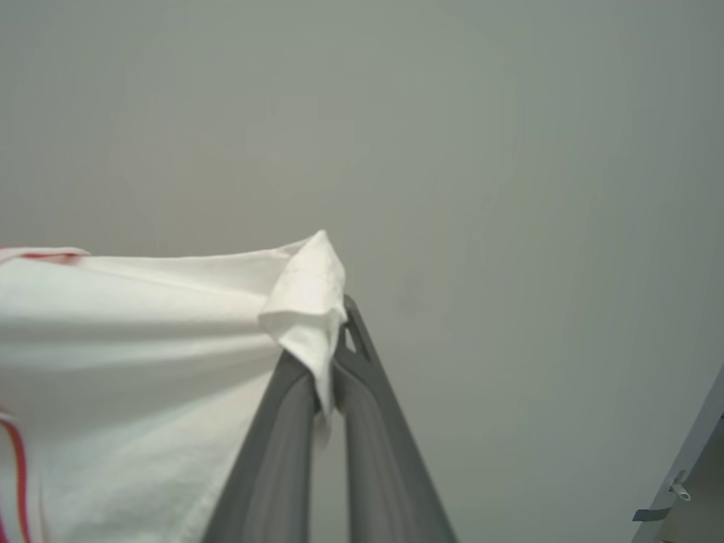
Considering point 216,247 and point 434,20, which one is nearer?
point 434,20

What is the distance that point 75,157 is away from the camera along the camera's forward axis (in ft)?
0.880

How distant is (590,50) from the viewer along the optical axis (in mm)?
302

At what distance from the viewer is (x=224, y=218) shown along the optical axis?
0.299 metres

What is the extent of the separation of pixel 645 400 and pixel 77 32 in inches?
24.22

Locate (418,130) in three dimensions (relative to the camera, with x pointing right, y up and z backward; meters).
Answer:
(0.043, 0.110, -0.293)

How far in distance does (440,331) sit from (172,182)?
0.883 feet

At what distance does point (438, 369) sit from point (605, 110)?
26.3 cm

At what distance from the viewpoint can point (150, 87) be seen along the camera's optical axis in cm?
25.9

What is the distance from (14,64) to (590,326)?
53.3 cm

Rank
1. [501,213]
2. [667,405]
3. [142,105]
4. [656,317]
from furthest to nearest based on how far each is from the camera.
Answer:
[667,405] > [656,317] > [501,213] > [142,105]

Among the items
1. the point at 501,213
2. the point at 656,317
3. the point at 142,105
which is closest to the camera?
the point at 142,105

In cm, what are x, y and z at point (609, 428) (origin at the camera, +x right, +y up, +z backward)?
(26.3, -16.8, -42.0)

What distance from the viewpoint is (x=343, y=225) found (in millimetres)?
313

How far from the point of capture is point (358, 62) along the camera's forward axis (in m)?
0.272

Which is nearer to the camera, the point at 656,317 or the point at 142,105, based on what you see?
the point at 142,105

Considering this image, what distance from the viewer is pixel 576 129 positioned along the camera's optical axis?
31.3cm

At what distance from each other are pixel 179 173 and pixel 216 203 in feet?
0.122

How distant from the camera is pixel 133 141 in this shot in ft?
0.887

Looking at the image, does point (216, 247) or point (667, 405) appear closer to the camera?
point (216, 247)

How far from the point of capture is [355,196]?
0.305 meters

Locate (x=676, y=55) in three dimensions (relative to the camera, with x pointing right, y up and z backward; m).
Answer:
(0.260, 0.179, -0.322)
